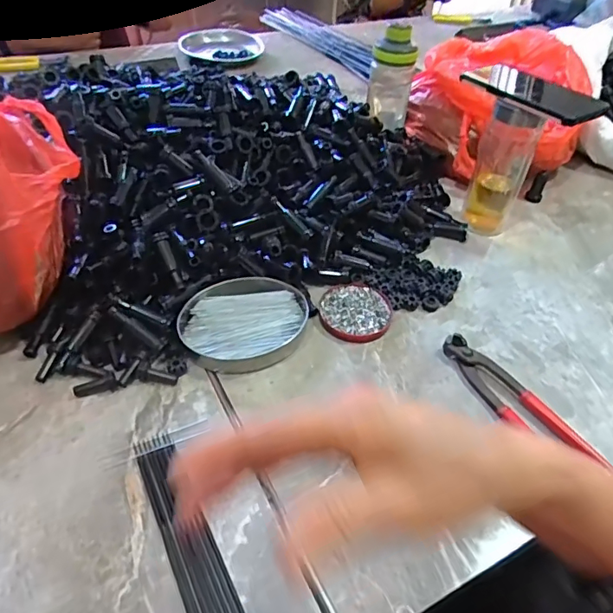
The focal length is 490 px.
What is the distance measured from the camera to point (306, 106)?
2.348 ft

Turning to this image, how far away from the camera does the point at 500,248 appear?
0.664 metres

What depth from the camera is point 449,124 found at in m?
0.745

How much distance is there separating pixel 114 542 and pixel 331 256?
1.212 feet

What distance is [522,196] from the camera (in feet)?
2.476

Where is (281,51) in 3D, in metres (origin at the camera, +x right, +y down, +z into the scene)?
(-0.057, -0.589, 1.141)

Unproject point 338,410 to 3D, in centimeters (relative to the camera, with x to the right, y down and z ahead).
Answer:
(1.4, 4.5, 21.5)

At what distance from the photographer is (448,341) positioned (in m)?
0.523

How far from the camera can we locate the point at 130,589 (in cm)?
35.3

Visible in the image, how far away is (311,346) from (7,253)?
299mm

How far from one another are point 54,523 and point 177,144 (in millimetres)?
461

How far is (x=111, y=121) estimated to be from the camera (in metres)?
0.620

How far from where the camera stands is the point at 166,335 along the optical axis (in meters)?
0.493

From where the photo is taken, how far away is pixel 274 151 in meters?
0.669

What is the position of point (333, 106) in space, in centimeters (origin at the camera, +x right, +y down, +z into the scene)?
(4.2, -30.8, 75.7)

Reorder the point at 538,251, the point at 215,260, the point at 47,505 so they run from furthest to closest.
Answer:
the point at 538,251, the point at 215,260, the point at 47,505

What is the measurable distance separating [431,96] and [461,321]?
1.351 feet

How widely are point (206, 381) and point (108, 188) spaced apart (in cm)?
26.6

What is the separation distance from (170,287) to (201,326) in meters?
0.054

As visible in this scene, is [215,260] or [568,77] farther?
[568,77]

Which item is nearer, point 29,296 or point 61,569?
point 61,569

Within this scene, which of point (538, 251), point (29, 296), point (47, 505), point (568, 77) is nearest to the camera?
point (47, 505)

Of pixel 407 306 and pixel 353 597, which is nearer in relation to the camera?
pixel 353 597
